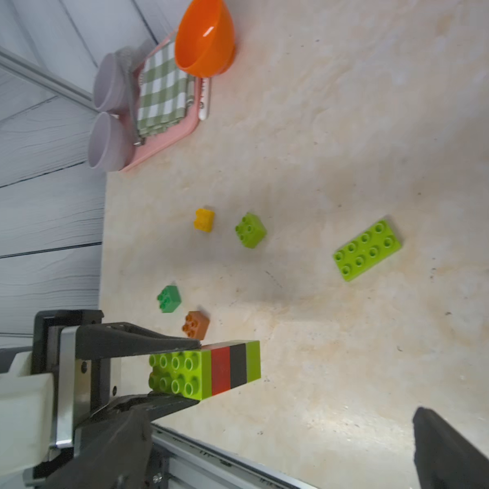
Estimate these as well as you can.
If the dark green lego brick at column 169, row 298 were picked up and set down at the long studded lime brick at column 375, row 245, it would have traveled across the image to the right.
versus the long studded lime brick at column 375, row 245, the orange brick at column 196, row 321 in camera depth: farther
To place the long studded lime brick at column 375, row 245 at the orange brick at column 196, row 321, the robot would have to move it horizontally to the left in the image.
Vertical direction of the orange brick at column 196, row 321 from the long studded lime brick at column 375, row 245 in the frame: down
